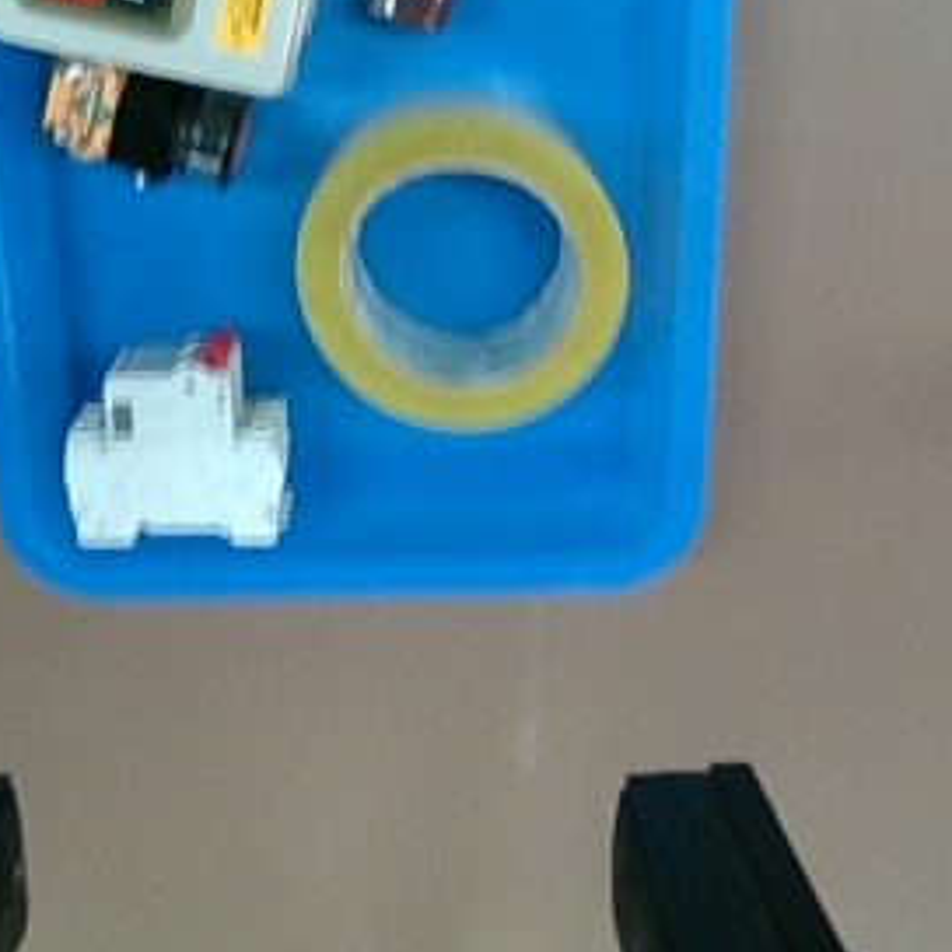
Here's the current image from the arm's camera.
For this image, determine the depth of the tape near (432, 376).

About 48.5 cm from the camera.

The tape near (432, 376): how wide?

Just about 11.3 cm.

